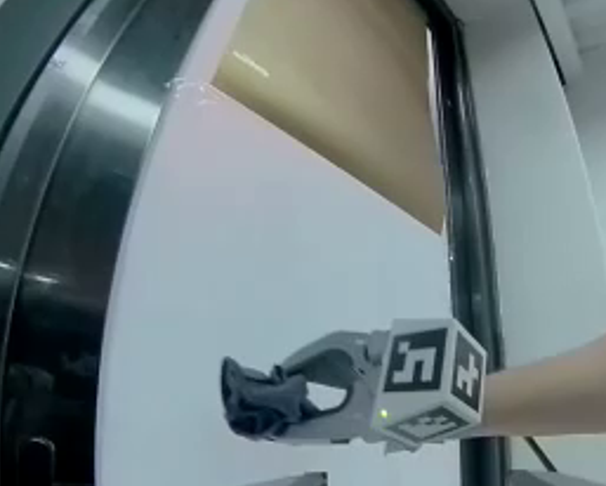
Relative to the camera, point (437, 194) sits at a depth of 83.8 centimeters.
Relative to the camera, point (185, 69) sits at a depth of 45.8 centimeters.
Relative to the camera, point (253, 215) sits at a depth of 47.4 centimeters.
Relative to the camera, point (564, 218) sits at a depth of 75.3 centimeters.
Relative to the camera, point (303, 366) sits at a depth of 33.5 centimeters.
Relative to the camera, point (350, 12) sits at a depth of 77.2 centimeters.
